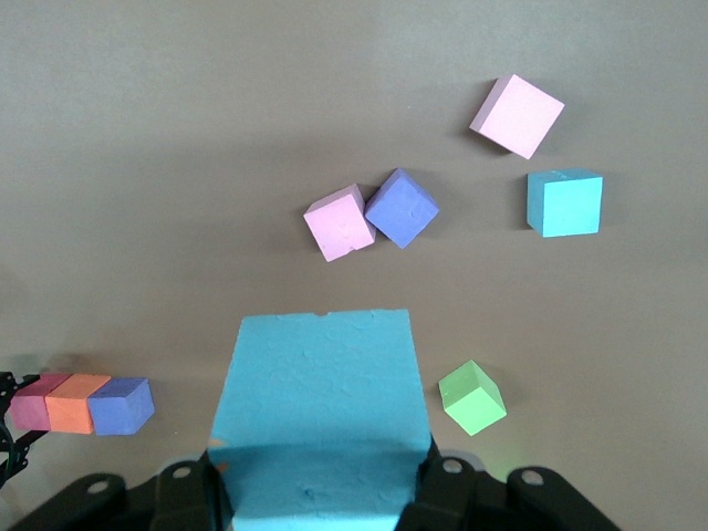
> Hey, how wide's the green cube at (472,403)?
78 mm
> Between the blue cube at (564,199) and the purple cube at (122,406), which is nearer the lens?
the blue cube
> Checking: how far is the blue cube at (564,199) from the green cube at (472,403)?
282 mm
